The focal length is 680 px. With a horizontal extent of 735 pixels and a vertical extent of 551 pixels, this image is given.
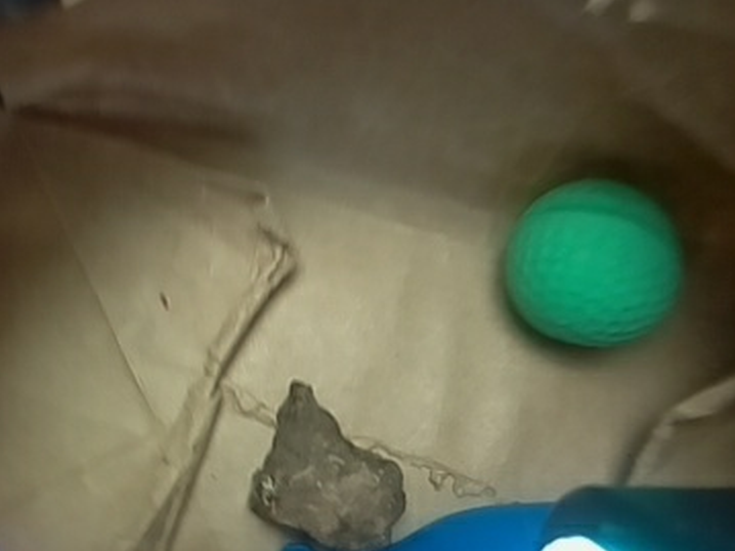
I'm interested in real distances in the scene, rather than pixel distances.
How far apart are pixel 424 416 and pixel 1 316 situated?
4.70 inches

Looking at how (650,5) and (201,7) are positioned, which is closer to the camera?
(650,5)

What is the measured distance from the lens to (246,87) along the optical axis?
18.1 cm

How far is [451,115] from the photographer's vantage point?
0.179 meters

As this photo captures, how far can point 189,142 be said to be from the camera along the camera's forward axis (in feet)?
0.620

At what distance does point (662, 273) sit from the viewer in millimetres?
162

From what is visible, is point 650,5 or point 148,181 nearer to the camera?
point 650,5

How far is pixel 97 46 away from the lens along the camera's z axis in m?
0.165

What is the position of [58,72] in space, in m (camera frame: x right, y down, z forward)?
(-0.081, -0.055, 0.171)

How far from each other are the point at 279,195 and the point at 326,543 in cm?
9.4

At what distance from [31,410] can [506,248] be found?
0.133 m

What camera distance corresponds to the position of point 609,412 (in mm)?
187

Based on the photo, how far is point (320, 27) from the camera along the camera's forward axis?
16.1cm

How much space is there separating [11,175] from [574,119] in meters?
0.151

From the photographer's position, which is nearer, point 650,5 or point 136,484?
point 650,5

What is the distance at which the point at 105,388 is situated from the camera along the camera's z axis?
17.2 cm

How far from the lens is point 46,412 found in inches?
6.62

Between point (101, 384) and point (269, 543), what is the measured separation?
0.061m

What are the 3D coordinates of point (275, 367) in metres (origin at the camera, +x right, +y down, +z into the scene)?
(-0.024, 0.025, 0.179)

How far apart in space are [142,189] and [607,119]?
0.119 m

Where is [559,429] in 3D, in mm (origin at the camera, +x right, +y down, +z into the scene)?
(50, 40, 185)
